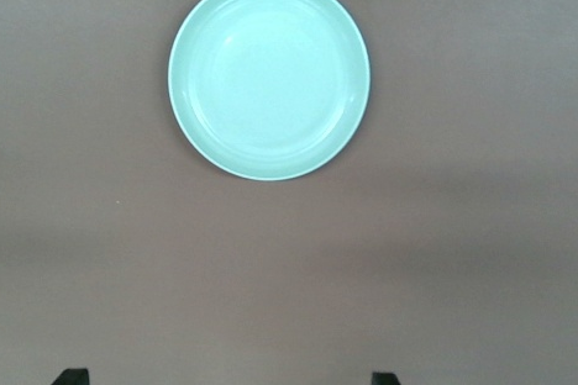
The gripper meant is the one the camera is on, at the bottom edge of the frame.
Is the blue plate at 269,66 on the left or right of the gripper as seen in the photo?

Right, as far as I can tell.

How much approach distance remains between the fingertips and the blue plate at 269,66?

34.4 cm.

